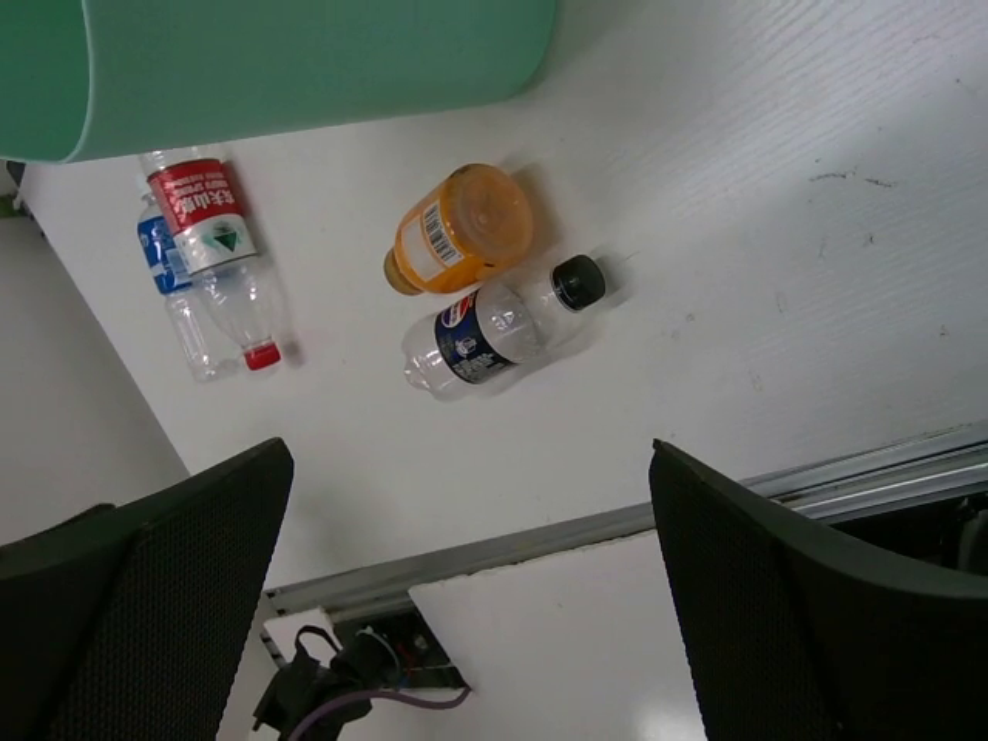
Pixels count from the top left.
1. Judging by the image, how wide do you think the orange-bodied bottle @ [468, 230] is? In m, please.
0.059m
